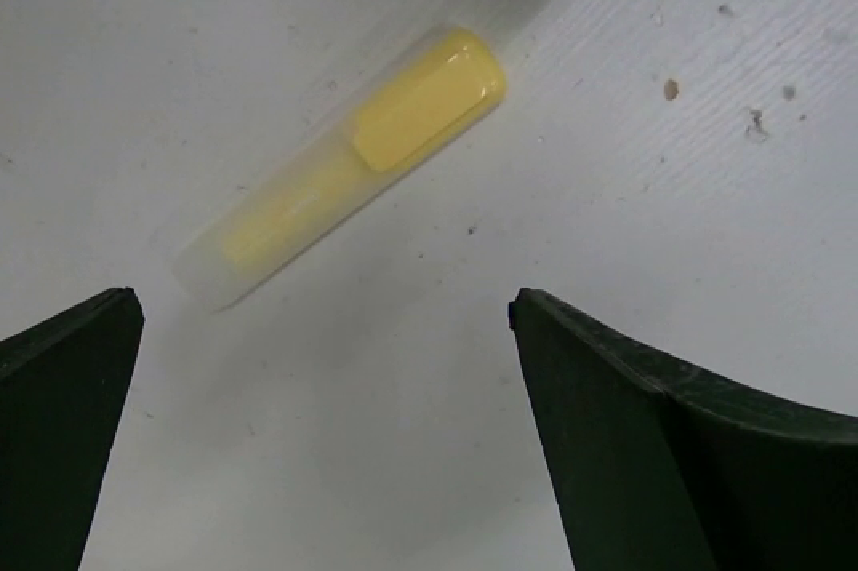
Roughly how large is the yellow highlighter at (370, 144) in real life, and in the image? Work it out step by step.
Real size ≈ 12.3 cm
Endpoints: (187, 287), (490, 51)
Size in the image = √((490 − 187)² + (287 − 51)²) = 384 px
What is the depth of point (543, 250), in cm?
19.8
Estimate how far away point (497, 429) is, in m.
0.222
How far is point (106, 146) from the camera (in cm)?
20.0
